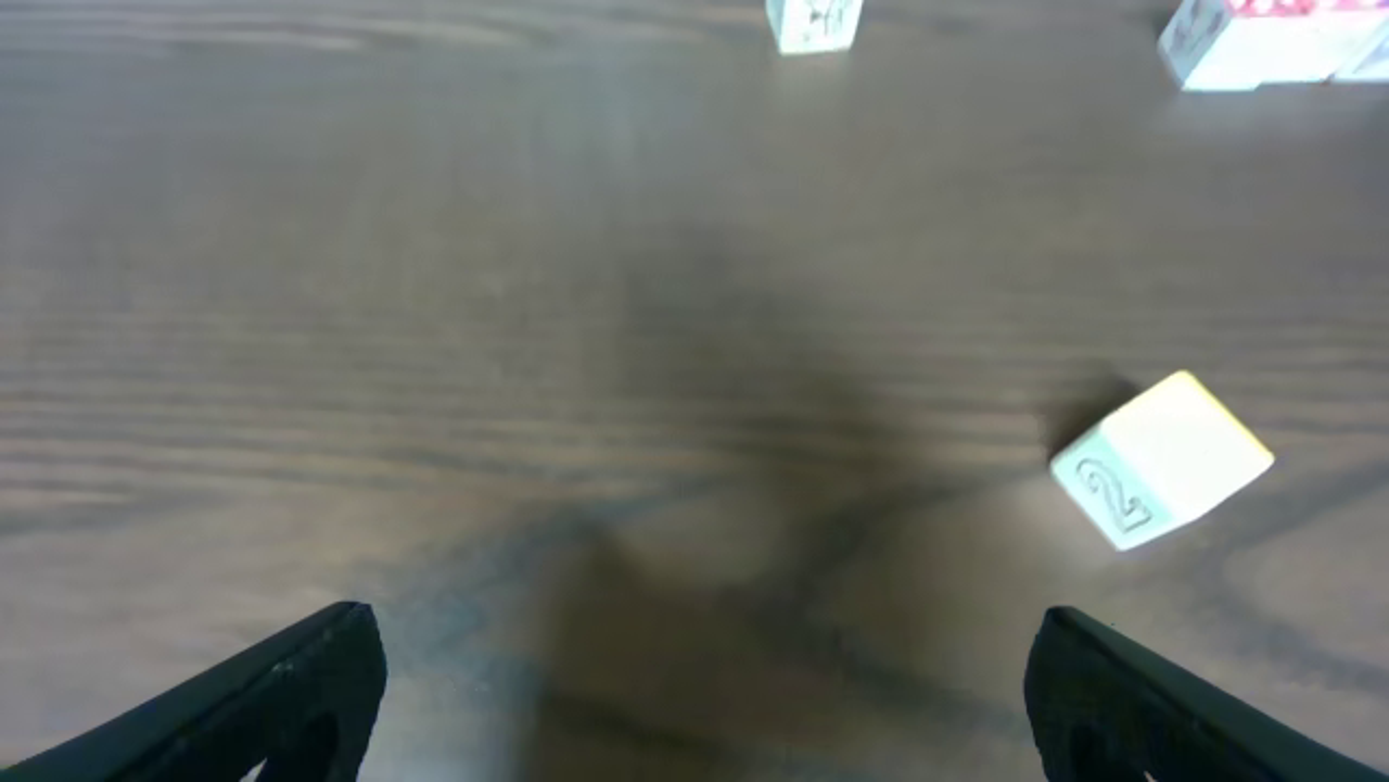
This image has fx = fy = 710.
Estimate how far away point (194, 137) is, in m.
0.250
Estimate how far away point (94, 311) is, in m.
0.217
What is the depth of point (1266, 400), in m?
0.210
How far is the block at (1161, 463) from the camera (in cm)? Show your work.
True span ≈ 3.0 cm
Edge pixels: (1122, 408), (1199, 516)
Span in the image = sqrt((1199 - 1122)^2 + (516 - 408)^2) = 133 px
Distance = focal length * true span / span in the image = 710 * 3.0 / 133 = 16.0 cm
